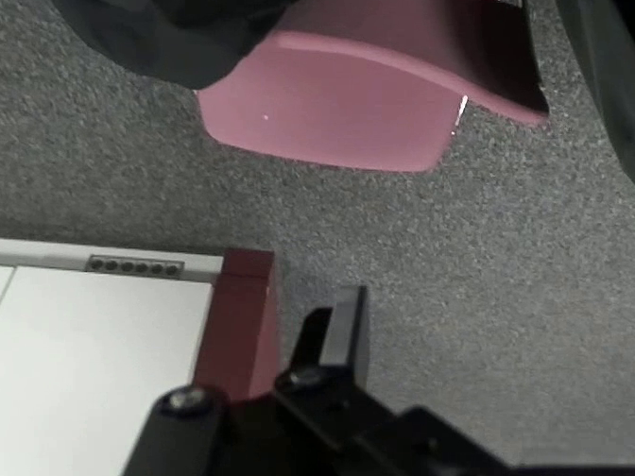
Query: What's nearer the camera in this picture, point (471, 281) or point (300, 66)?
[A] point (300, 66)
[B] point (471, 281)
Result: A
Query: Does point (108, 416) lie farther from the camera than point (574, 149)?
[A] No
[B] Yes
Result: B
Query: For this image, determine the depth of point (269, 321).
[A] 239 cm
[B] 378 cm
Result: A
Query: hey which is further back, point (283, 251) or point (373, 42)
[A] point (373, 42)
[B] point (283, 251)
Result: B
